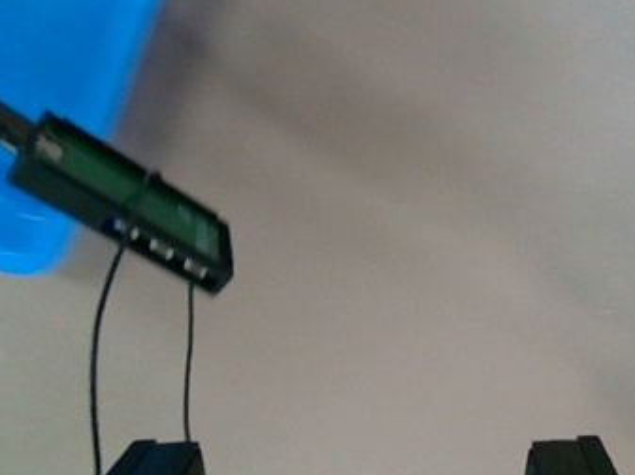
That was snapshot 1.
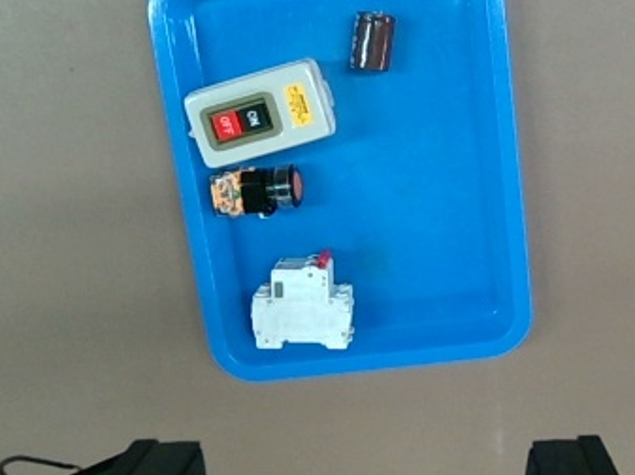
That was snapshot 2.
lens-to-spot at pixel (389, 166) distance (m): 0.585
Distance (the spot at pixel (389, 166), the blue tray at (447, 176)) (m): 0.048
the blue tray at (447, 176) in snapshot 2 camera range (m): 0.581
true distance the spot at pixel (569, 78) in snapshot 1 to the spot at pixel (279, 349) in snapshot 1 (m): 0.235
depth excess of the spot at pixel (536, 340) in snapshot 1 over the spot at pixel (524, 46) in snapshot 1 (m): 0.058
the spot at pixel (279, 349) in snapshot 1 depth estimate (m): 0.457
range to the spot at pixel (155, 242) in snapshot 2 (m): 0.628
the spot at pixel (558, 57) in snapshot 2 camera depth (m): 0.546
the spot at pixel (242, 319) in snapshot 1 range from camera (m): 0.456
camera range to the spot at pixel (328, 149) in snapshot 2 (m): 0.588
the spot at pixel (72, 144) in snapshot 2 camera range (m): 0.615
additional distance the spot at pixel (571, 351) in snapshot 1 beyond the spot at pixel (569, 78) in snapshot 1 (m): 0.056
